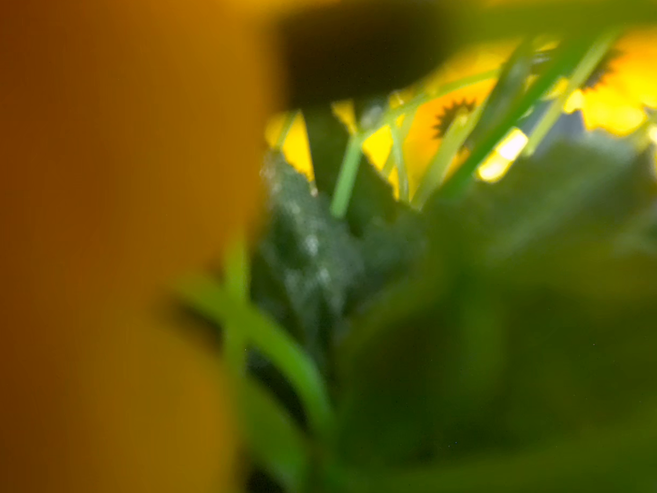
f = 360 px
How far does the surface at (246, 492) lie from the point of view of this shot? No need to be exact.
=> 7 centimeters
The surface at (233, 453) — depth? No need to be exact.
=> 6 centimeters
The surface at (258, 425) from the surface at (246, 492), distance? No need to be exact.
=> 2 centimeters
Camera distance of the surface at (282, 400)? No need to be exact.
=> 6 centimeters
Taking 3 centimeters as the threshold, is the surface at (272, 441) beyond it from the camera?
=> yes
